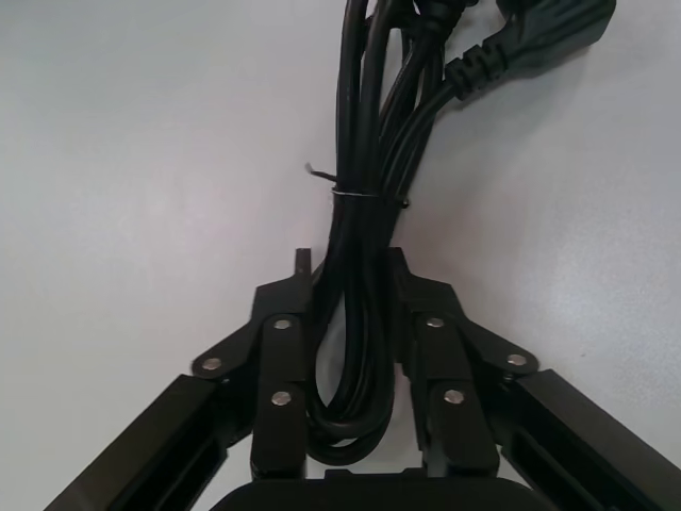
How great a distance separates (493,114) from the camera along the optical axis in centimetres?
16.3

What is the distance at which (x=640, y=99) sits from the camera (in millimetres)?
155

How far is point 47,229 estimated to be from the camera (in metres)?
0.20

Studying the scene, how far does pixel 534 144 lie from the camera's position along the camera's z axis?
0.525 feet

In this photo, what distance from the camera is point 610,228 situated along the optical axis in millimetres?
155

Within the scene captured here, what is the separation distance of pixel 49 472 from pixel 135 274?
0.10 m

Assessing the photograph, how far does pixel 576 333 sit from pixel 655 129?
0.234ft

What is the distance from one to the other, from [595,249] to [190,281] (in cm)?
15.1

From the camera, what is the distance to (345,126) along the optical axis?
0.15 metres

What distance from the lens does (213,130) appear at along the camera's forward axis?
19.0 centimetres

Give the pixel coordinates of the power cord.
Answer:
(360, 213)

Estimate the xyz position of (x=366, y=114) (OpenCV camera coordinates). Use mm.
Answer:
(8, -43, 143)

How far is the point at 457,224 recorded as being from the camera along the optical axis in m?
0.16

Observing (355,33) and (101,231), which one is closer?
(355,33)

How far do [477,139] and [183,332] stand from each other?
137 mm

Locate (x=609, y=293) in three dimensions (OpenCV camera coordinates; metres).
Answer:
(0.088, 0.012, 0.155)

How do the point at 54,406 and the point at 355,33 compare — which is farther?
the point at 54,406
